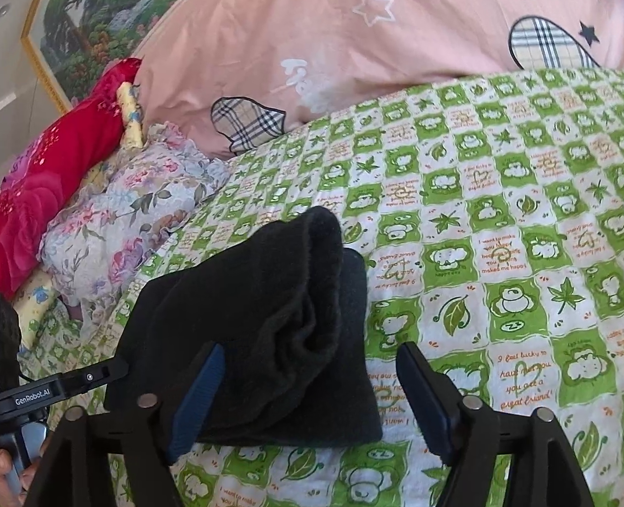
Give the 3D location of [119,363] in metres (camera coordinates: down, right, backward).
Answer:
(0.090, -0.162, -0.179)

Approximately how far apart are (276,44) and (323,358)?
1.458 ft

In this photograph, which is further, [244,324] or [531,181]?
[531,181]

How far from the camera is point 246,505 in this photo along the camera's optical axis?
0.12m

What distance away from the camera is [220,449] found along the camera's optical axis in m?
0.15

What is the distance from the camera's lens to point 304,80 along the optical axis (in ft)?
1.26

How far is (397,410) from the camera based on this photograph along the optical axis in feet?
0.43

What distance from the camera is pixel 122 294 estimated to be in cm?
41.5

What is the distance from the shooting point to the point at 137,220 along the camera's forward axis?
45.0 centimetres

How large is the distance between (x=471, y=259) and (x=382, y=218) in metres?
0.10

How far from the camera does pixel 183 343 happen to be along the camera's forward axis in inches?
6.53

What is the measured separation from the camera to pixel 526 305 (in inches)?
5.12

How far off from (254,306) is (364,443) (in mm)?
92

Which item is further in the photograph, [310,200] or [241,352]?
[310,200]

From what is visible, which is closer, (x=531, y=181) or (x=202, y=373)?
(x=202, y=373)

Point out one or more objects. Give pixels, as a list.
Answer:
- crimson blanket (40, 177)

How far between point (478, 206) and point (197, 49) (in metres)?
0.52

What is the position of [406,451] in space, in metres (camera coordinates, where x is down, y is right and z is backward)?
(0.102, 0.050, -0.112)
